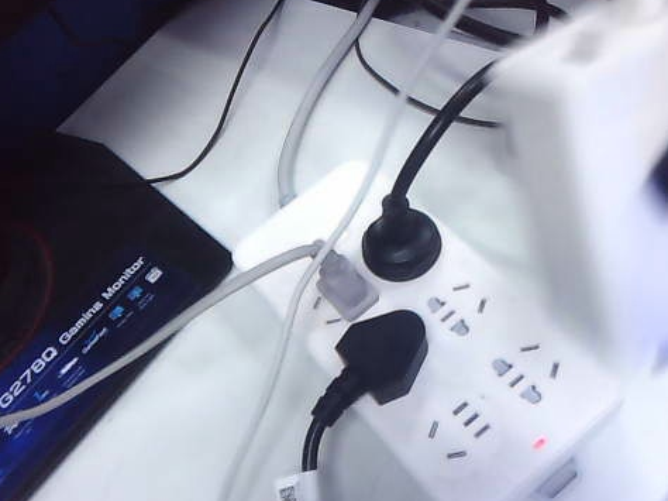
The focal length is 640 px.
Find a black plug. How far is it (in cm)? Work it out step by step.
Position in the image: (381, 350)
Edge pixels: (350, 327), (381, 402)
Span in pixels = √((381 - 350)² + (402 - 327)²) = 81 px
Real span ≈ 3.5 cm
Depth = focal length · real span / span in pixels = 640 · 3.5 / 81 = 27.7 cm
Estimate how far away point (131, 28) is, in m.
0.463
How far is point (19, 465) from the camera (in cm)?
31.8
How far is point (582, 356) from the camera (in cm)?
26.7
